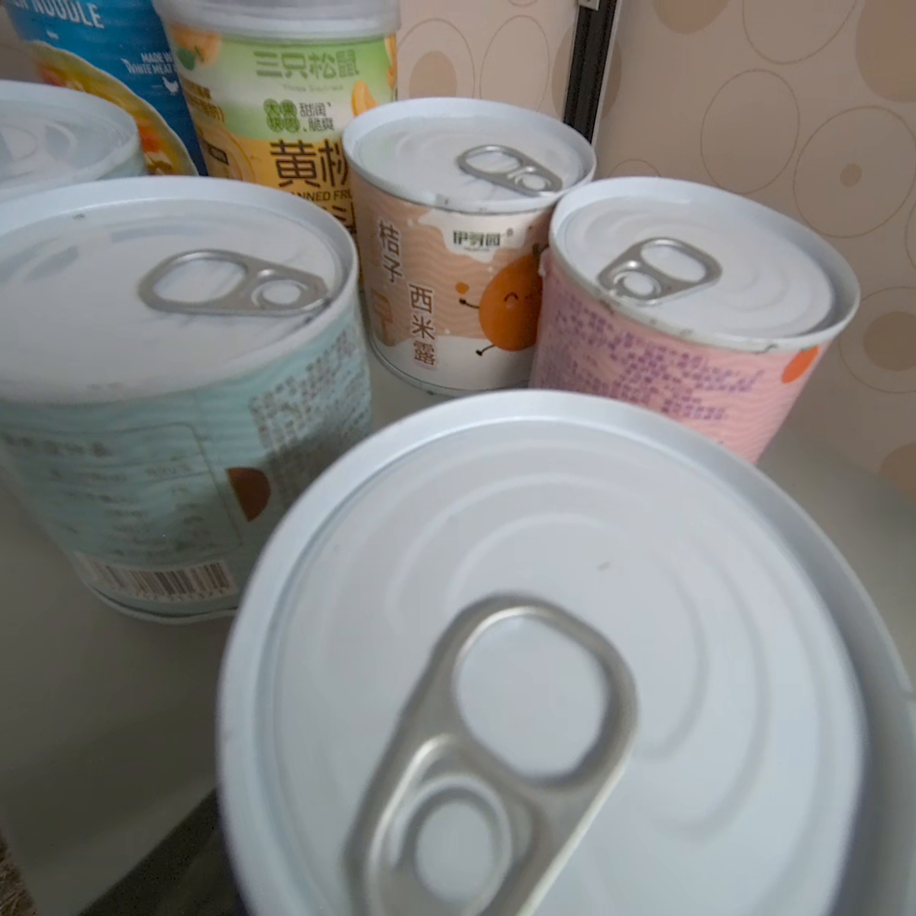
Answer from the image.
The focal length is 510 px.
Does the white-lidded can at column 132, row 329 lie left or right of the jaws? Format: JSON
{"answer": "left"}
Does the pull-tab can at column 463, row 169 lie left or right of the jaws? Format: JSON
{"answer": "left"}
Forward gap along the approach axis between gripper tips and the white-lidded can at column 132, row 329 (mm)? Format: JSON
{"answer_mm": 27}
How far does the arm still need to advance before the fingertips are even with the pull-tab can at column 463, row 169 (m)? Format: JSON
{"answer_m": 0.106}
